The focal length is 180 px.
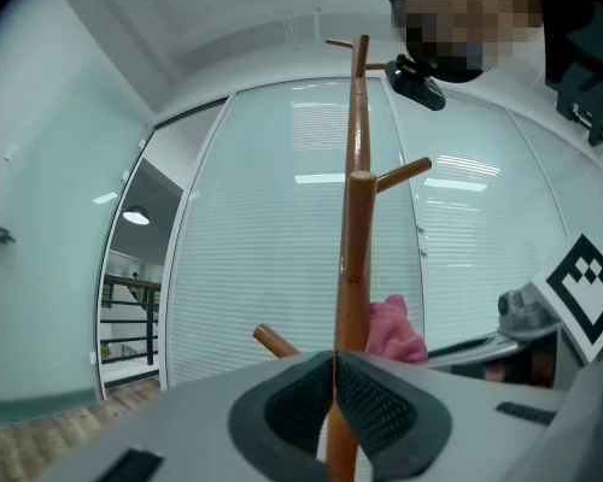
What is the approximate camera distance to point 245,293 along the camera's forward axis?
2.117 feet

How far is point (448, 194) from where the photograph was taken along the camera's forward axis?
59.2 centimetres

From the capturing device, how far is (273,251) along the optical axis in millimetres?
669

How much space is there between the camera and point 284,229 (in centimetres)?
68.8

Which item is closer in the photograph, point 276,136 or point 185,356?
point 185,356

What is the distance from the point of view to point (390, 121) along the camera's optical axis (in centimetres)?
77.0

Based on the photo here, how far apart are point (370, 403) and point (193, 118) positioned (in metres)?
1.865

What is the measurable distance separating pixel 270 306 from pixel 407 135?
0.960 metres

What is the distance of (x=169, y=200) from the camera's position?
185.6 cm

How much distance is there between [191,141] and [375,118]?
1608mm

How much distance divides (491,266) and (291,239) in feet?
2.572

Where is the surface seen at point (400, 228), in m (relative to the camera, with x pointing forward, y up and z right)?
(0.584, 0.052, 0.349)

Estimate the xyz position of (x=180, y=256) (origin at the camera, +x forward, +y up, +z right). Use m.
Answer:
(0.762, -0.055, -0.545)

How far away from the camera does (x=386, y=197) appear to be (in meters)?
0.639

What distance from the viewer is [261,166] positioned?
812mm

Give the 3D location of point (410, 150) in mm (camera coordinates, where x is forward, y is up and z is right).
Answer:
(694, 427, 470)

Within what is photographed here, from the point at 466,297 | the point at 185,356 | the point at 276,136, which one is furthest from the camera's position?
the point at 276,136

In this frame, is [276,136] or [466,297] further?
[276,136]

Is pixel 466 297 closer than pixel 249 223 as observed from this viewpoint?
Yes

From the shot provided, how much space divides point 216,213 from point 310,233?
42.5cm

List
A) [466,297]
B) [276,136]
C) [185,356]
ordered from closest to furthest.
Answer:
[466,297], [185,356], [276,136]

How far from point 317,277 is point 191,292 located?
530 mm

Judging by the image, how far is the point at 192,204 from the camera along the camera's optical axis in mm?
818
